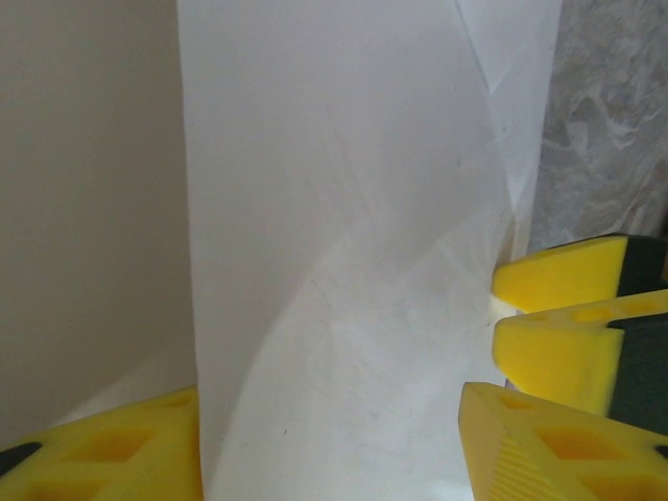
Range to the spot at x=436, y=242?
roughly 6.9 inches
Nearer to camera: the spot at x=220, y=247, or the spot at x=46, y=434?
the spot at x=46, y=434
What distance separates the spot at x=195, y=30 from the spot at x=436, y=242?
roughly 4.7 inches
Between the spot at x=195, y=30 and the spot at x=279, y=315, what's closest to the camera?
the spot at x=195, y=30
